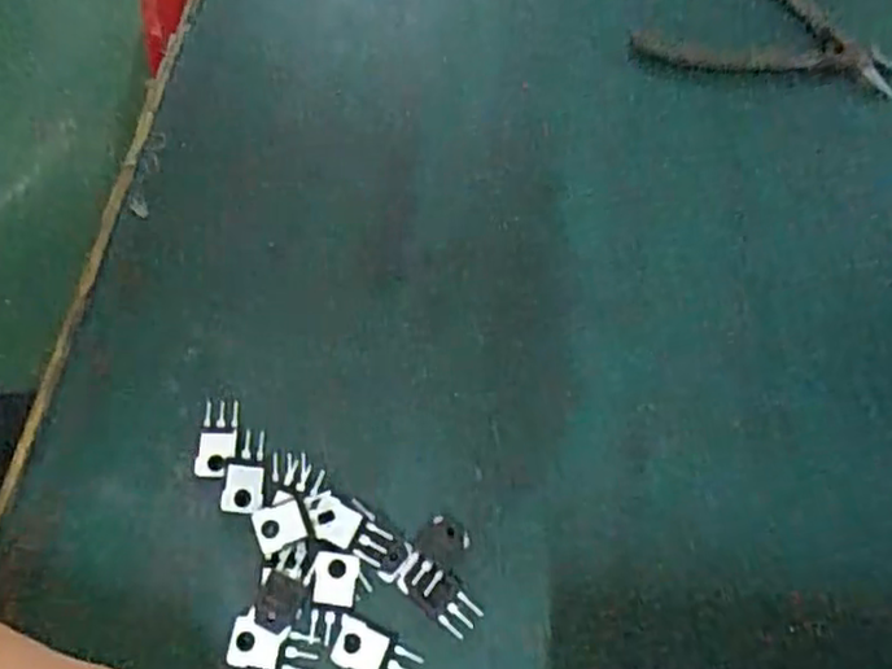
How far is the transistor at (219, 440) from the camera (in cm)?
32.1
